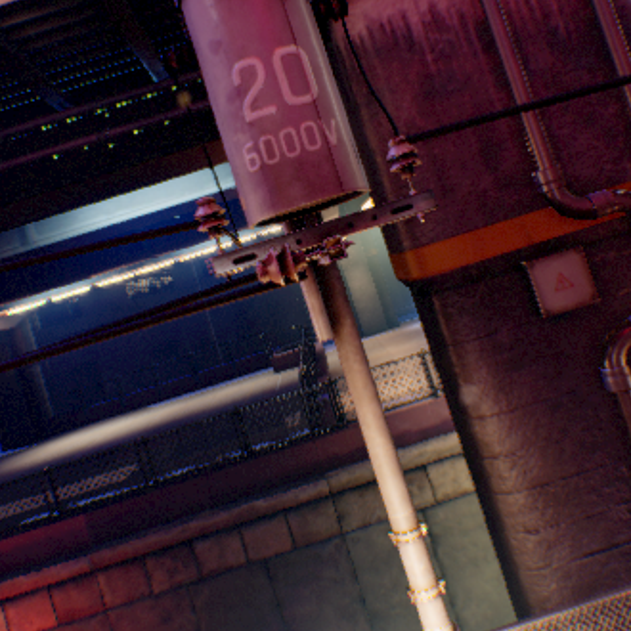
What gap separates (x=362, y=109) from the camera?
6363 mm

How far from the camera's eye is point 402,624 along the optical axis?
16227 mm

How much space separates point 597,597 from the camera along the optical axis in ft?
16.2

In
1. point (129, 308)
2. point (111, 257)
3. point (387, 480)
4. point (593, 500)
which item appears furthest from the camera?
point (129, 308)

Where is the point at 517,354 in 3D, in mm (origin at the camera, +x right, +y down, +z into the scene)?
(2086, 357, 6508)

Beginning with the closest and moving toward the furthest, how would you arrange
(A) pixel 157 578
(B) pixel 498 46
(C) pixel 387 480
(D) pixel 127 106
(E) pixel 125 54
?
(C) pixel 387 480, (B) pixel 498 46, (E) pixel 125 54, (D) pixel 127 106, (A) pixel 157 578

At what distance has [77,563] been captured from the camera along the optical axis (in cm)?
1581

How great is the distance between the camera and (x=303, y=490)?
1572 cm

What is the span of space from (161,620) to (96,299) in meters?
35.8

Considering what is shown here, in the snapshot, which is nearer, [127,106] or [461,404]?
[461,404]

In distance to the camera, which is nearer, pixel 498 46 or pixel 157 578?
pixel 498 46

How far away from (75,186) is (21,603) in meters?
11.1

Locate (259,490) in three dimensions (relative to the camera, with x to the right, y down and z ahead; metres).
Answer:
(-1.43, 4.22, 16.09)

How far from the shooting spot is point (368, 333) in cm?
3721

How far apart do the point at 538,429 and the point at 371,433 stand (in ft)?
8.67

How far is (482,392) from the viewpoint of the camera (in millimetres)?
6575

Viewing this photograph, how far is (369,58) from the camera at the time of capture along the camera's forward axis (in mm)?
6202

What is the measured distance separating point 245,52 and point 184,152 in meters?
7.48

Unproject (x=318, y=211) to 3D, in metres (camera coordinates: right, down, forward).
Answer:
(0.02, -0.74, 4.17)

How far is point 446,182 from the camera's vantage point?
20.6 ft

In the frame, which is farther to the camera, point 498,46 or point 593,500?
point 593,500

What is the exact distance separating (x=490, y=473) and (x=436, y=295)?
6.32 ft

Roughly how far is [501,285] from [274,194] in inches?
146
